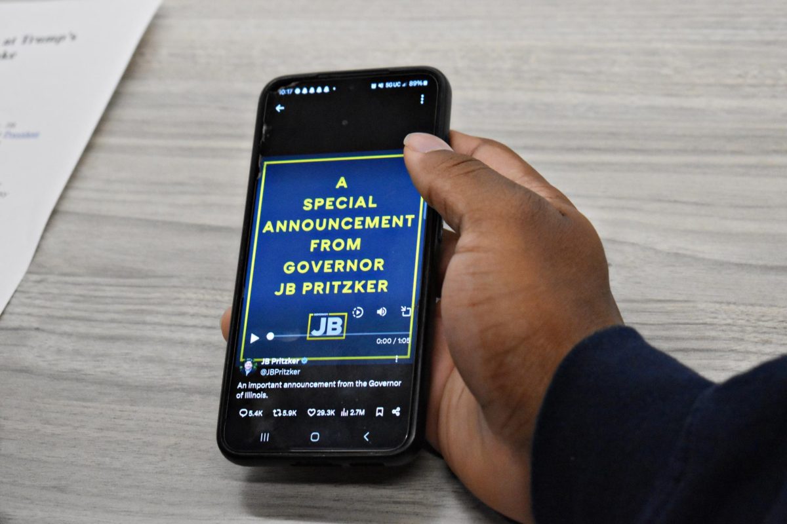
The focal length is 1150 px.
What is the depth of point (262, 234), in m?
0.46
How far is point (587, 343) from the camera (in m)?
0.38
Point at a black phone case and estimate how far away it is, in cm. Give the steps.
Location: (424, 299)
Edges: (326, 462), (374, 69)
Span in pixels = sqrt((374 - 326)**2 + (462 - 69)**2) = 396 px
Physical span ~ 14.6 cm
Depth = focal length * physical span / span in pixels = 1150 * 14.6 / 396 = 42.4 cm
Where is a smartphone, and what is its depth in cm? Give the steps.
Location: (334, 274)
Edges: (311, 463), (355, 73)
Span in pixels = sqrt((355 - 311)**2 + (463 - 73)**2) = 392 px
Physical span ~ 15.2 cm
Depth = focal length * physical span / span in pixels = 1150 * 15.2 / 392 = 44.6 cm
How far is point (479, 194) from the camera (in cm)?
40.8
